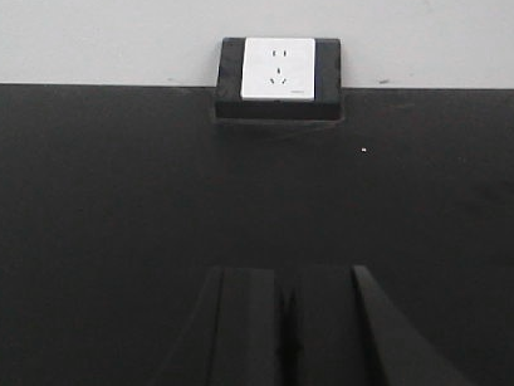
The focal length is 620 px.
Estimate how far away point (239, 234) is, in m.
0.560
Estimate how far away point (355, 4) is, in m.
0.753
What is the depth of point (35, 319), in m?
0.476
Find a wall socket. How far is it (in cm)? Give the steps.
Location: (277, 63)
Endpoints: (243, 69), (314, 69)
Size in pixels = 314 - 243 = 71 px
True size ≈ 8.5 cm
Depth = focal length × true size / size in pixels = 620 × 8.5 / 71 = 74.2 cm
